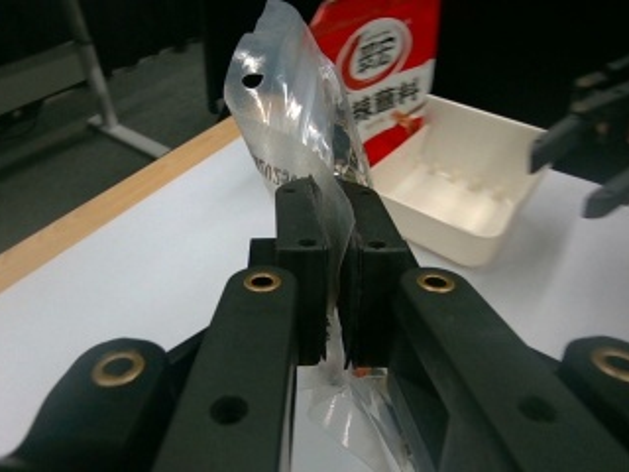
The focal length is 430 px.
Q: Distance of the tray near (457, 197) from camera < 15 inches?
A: Nope.
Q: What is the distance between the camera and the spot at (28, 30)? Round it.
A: Seen from the camera, the spot at (28, 30) lies at a depth of 64 inches.
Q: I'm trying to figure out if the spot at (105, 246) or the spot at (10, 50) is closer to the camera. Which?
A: Of the spot at (105, 246) and the spot at (10, 50), the camera is closer to the spot at (105, 246).
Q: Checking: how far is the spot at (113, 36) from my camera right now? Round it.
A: The distance between the lens and the spot at (113, 36) is 87 inches.
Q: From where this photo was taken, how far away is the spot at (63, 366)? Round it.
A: The distance from the camera to the spot at (63, 366) is 13 inches.
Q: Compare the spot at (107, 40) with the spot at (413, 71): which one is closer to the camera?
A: Measured from the camera, the closer of the spot at (107, 40) and the spot at (413, 71) is the spot at (413, 71).
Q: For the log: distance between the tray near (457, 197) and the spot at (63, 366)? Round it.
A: As the crow flies, the tray near (457, 197) to the spot at (63, 366) is 17 inches.
